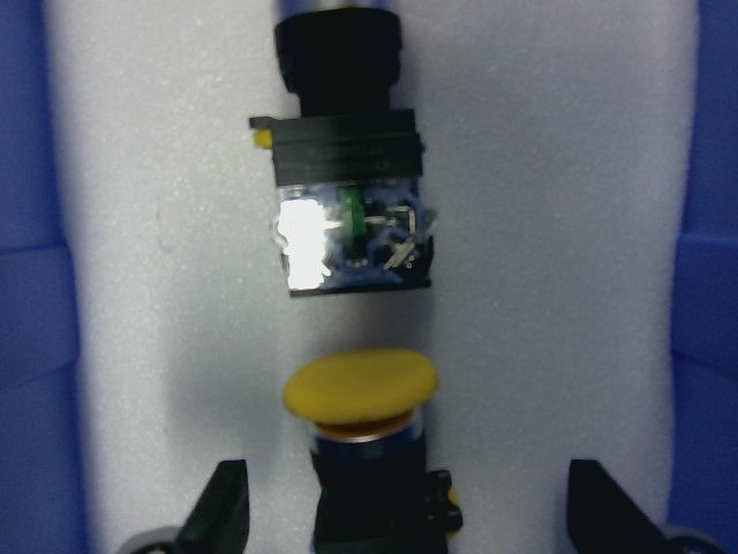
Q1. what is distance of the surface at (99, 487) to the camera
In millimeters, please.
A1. 157 mm

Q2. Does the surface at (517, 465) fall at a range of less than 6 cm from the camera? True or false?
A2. False

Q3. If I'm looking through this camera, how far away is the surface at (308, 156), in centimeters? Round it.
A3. 12 cm

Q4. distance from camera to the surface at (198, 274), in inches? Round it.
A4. 6 in

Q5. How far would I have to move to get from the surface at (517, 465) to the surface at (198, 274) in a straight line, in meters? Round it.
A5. 0.11 m

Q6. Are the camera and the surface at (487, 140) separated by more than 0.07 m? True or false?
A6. True

